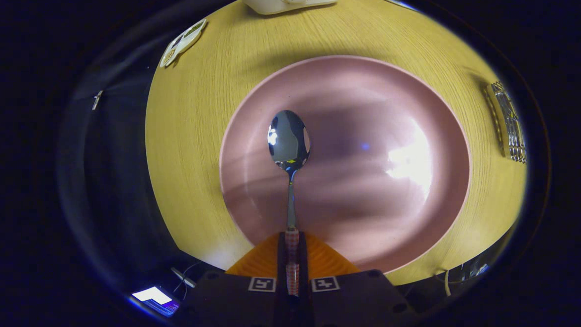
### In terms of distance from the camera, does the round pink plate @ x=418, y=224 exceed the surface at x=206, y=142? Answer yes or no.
no

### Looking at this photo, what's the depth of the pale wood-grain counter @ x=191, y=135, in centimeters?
approximately 20.3 centimeters

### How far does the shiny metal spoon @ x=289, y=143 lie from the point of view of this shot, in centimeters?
approximately 13.3 centimeters

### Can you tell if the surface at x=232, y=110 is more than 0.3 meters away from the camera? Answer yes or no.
no

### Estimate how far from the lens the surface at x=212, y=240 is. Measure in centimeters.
approximately 21.2 centimeters

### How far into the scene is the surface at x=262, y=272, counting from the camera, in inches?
approximately 2.8 inches

